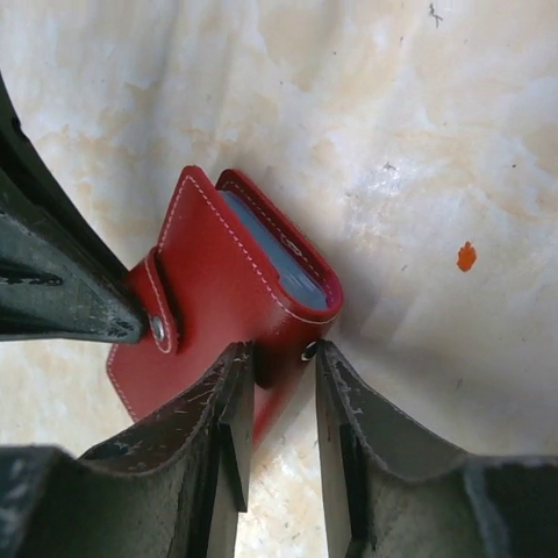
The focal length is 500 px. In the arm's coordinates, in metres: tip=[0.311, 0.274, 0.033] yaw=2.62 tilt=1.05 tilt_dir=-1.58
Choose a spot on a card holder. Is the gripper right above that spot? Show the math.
Card holder: at (235, 281)
Spot straight below the gripper: (282, 351)
Gap right in the picture: about -0.013 m
Gap up in the picture: about 0.020 m
Picture right, in the arm's axes = (cos(yaw), sin(yaw)) = (cos(2.62), sin(2.62)) = (-0.867, 0.498)
Picture up, in the arm's axes = (-sin(yaw), cos(yaw)) = (-0.498, -0.867)
Move = gap right * picture right + gap up * picture up = -0.013 * (-0.867, 0.498) + 0.020 * (-0.498, -0.867) = (0.001, -0.024) m
Target = tip + move = (0.311, 0.274) + (0.001, -0.024) = (0.312, 0.250) m
Distance to move = sqrt(0.001^2 + (-0.024)^2) = 0.024 m
Lined up (within 0.02 m)? 0.024 >= 0.02, so no
